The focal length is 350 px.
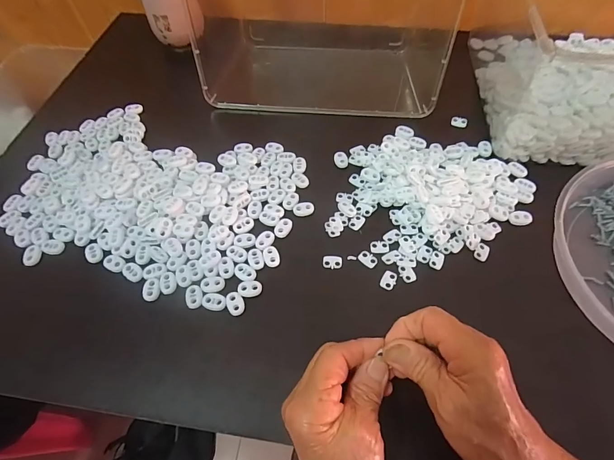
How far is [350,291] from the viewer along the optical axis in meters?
0.331

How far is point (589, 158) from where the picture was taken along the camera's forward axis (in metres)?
0.390

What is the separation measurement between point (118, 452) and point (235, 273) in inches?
33.61

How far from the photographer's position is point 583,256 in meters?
0.344

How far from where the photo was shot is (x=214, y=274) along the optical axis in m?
0.338

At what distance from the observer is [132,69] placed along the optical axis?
0.609 meters

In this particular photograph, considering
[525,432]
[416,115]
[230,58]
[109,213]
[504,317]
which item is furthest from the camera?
[230,58]

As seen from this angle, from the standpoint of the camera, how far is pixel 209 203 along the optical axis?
37.4cm

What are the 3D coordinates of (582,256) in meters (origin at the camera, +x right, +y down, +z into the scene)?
(0.272, 0.026, 0.344)

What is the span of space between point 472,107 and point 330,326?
344 millimetres

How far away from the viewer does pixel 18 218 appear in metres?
0.377

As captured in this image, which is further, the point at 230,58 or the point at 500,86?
the point at 230,58

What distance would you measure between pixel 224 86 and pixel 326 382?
1.621 ft

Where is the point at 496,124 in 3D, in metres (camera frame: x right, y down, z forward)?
(0.222, -0.124, 0.408)

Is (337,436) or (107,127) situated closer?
(337,436)

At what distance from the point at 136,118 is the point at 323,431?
0.436m

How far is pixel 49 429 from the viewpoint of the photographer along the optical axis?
32.86 inches

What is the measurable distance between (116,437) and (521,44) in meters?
1.248

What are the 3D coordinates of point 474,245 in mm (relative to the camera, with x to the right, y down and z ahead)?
(168, 16, 350)

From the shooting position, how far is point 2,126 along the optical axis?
73.0cm

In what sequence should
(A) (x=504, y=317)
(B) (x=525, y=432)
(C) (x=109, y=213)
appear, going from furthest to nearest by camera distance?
(C) (x=109, y=213)
(A) (x=504, y=317)
(B) (x=525, y=432)

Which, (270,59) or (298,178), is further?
(270,59)

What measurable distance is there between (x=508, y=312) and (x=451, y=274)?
59 millimetres
